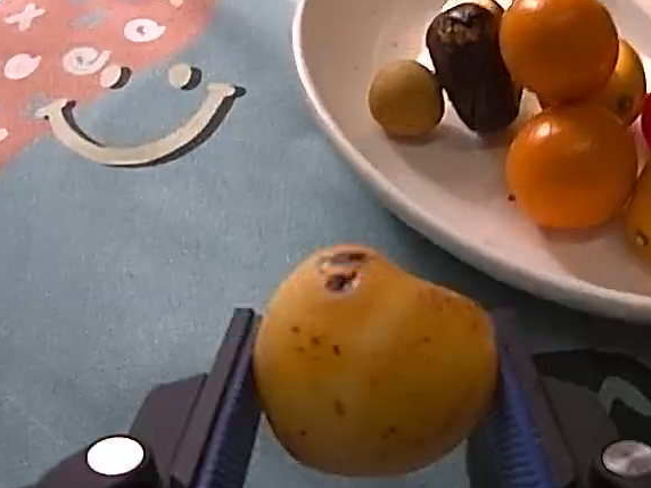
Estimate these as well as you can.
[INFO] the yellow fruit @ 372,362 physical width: 1.5 inches.
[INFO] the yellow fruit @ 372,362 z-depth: 3.8 inches.
